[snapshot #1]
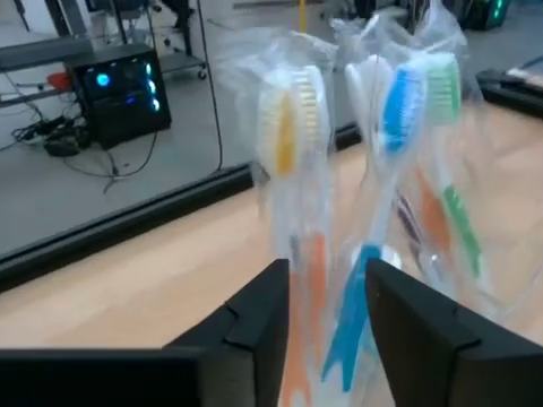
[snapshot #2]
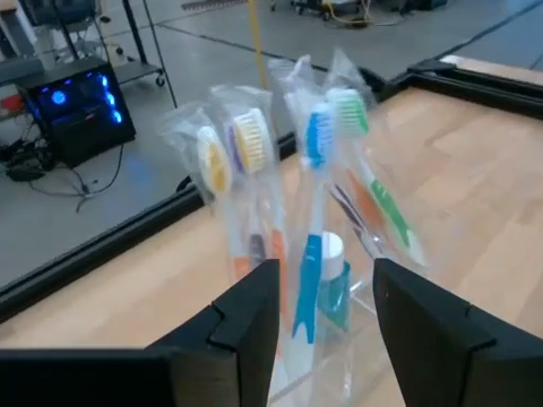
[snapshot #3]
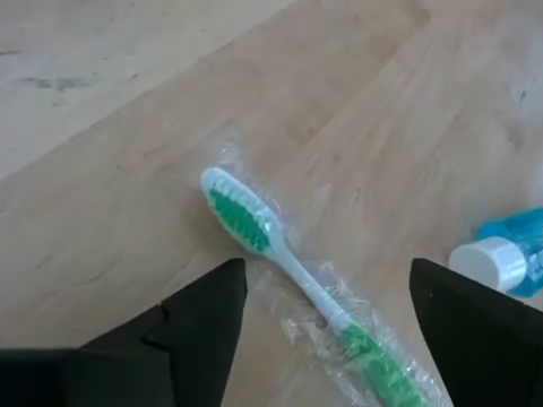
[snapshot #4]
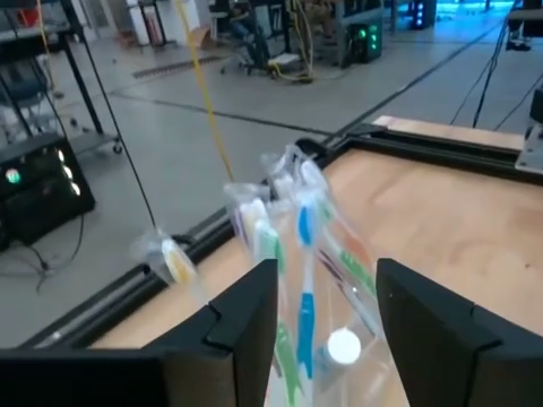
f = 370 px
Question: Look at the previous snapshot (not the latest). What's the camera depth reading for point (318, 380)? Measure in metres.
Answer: 0.1 m

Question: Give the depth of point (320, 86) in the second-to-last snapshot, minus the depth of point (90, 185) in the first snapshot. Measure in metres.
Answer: -1.8 m

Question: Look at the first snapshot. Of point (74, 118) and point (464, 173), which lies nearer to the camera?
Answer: Point (464, 173)

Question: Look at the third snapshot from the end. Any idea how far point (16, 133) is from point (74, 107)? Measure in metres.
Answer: 0.6 m

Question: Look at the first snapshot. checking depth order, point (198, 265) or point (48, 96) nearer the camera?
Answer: Point (198, 265)

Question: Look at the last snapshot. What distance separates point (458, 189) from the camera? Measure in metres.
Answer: 0.5 m

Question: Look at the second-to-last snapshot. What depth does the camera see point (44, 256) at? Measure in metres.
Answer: 0.1 m

